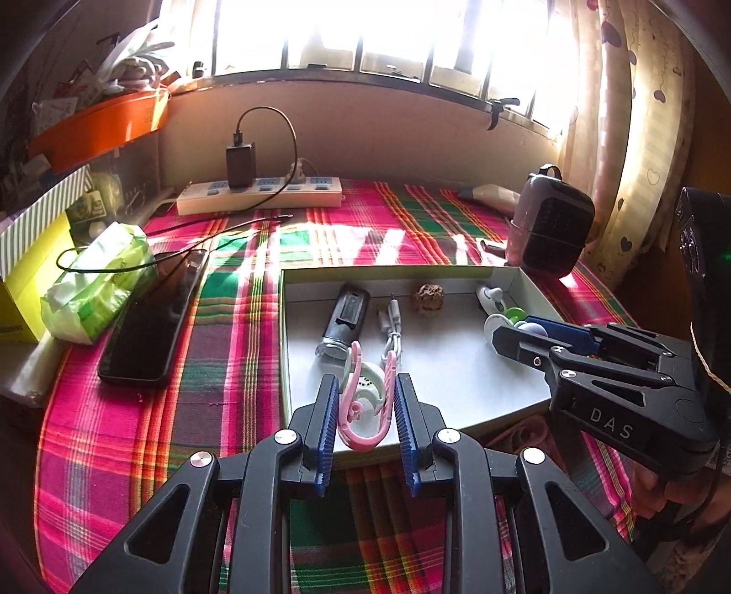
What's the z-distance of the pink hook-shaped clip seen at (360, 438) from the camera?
Around 102 mm.
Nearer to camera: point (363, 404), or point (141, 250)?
Should be point (363, 404).
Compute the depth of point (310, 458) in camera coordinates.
Approximately 71 mm.
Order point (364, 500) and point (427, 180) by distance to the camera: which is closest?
Looks like point (364, 500).
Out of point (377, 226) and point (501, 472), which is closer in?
Point (501, 472), I think.
